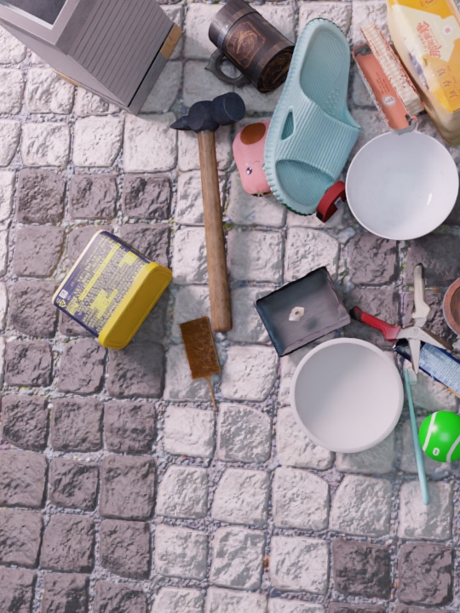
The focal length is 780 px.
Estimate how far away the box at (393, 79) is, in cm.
103.1
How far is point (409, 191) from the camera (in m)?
0.998
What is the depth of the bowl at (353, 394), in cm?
103.8
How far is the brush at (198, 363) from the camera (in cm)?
109.2
